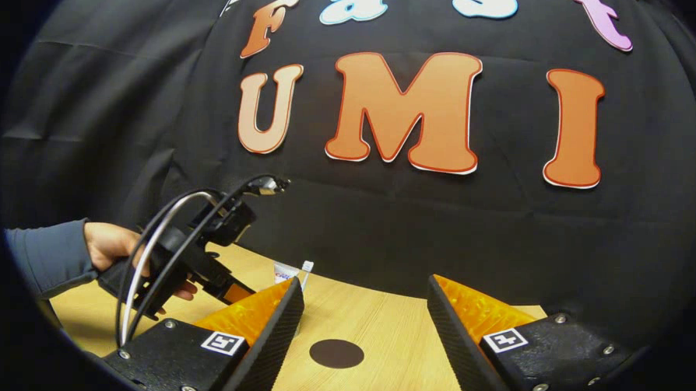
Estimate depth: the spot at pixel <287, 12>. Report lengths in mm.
578
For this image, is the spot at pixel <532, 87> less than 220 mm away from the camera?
no
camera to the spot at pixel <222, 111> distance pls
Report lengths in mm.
733
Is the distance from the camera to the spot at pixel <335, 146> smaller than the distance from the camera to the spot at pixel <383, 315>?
no
